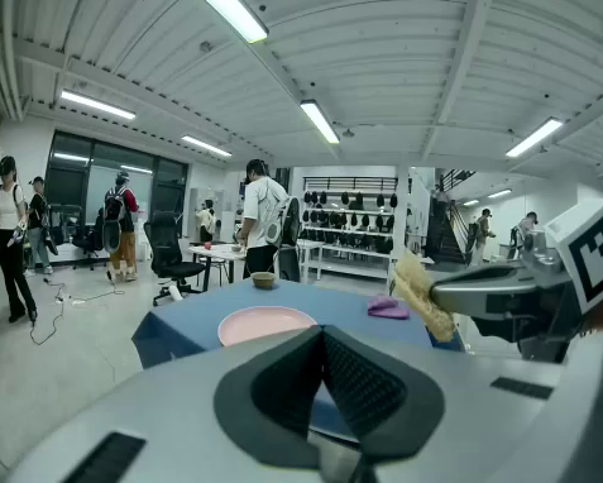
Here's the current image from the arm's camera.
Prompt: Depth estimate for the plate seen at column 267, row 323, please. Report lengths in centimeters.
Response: 51.8 cm or so.

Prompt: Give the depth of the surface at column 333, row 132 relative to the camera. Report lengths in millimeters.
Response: The surface at column 333, row 132 sits about 2461 mm away.

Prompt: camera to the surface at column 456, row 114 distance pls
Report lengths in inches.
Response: 70.9 in from the camera.

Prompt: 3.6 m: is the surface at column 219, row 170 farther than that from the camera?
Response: yes

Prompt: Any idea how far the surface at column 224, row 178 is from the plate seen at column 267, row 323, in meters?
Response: Somewhere around 5.445 m.

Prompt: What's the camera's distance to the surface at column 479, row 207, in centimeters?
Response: It's about 376.9 cm away.

